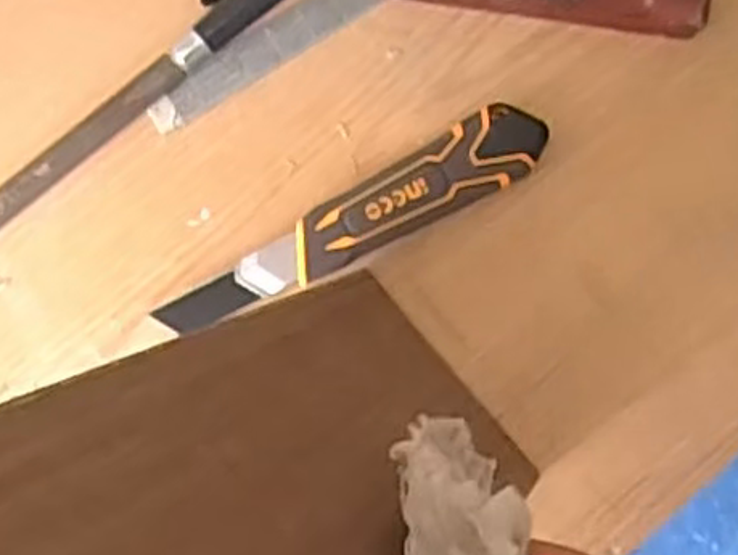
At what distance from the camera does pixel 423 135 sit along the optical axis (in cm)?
64.3

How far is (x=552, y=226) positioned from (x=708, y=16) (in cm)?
16.1

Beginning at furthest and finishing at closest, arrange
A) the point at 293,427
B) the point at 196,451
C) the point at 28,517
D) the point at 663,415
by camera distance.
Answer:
the point at 663,415
the point at 293,427
the point at 196,451
the point at 28,517

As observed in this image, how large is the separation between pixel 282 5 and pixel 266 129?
0.078 meters

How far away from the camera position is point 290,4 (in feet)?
2.164

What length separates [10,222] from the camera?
0.642 m

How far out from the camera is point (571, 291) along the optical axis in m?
0.633

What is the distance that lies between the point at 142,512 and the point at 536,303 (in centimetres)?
33.1

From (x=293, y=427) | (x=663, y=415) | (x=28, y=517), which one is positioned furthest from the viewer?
(x=663, y=415)

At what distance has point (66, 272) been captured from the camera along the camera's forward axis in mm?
637

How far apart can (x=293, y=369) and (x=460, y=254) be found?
0.612 feet

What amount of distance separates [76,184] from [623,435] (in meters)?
0.350

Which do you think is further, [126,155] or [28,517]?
[126,155]

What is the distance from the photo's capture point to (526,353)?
2.046ft

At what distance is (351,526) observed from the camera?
1.388ft

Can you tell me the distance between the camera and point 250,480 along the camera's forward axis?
0.404 metres

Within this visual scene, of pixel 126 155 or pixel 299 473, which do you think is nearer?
pixel 299 473

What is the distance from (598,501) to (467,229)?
6.76 inches

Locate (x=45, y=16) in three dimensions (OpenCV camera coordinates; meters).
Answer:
(-0.200, -0.161, 0.668)

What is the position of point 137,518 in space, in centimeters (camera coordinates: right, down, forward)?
(-7.4, 7.7, 34.9)

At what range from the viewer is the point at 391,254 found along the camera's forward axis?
0.638 meters

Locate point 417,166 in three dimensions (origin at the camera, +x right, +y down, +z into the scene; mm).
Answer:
(28, -65, 628)

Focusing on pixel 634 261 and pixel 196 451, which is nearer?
pixel 196 451
